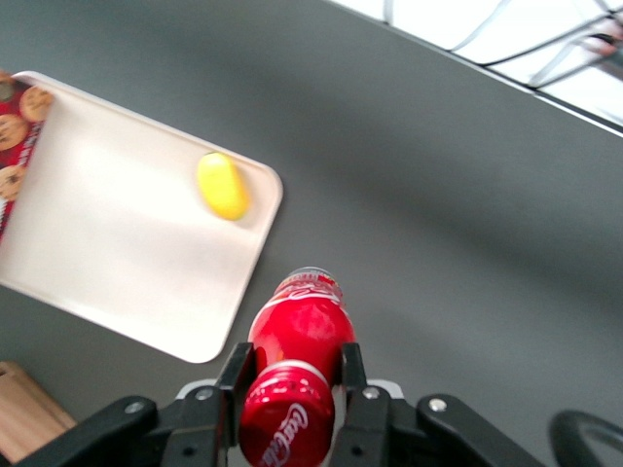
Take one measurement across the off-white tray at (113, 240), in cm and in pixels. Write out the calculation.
Physical size ≈ 32.1 cm
Edges: (24, 181), (250, 273)
Size in the image = √((250 - 24)² + (273 - 181)²) = 244 px
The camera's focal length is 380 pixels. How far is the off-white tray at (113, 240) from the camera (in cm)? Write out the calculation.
Distance = focal length · physical size / size in the image = 380 · 32.1 / 244 = 50.0 cm
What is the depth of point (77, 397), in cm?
49.5
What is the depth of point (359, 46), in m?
0.460
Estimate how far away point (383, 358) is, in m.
0.476
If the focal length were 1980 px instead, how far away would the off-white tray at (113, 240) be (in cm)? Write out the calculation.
Distance = focal length · physical size / size in the image = 1980 · 32.1 / 244 = 260.5 cm
